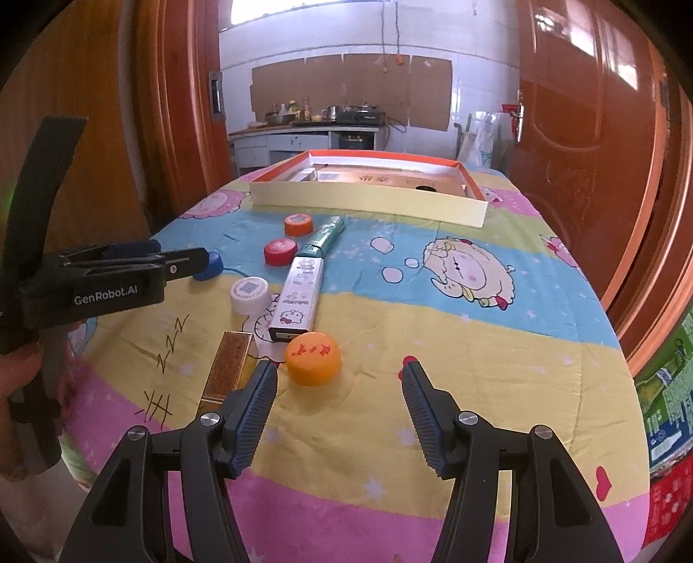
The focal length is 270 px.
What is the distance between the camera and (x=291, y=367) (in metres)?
0.134

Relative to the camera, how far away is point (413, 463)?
0.101 metres

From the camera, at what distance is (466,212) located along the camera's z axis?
0.890 ft

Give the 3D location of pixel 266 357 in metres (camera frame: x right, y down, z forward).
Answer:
(-0.044, 0.036, 0.150)

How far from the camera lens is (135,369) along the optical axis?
0.442 ft

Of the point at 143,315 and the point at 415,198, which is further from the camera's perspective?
the point at 415,198

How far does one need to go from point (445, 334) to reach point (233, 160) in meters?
2.333

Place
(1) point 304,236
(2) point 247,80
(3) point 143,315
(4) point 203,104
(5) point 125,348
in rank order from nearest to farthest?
(5) point 125,348
(3) point 143,315
(1) point 304,236
(4) point 203,104
(2) point 247,80

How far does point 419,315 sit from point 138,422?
0.625 ft

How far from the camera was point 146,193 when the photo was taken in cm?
34.1

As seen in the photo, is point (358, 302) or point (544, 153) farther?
point (544, 153)

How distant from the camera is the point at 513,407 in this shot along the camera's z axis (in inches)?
4.58

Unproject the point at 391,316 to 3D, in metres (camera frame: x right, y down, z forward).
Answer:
(0.033, 0.013, 0.173)

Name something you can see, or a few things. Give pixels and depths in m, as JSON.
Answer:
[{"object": "gold flat box", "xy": [228, 368], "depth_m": 0.123}, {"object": "light-orange cap", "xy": [313, 357], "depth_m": 0.135}, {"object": "cartoon cloth", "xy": [455, 312], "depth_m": 0.176}]

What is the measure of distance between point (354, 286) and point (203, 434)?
150 mm

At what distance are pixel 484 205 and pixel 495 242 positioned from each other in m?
0.044

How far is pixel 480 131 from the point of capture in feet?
3.778

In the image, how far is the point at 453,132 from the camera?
1729mm
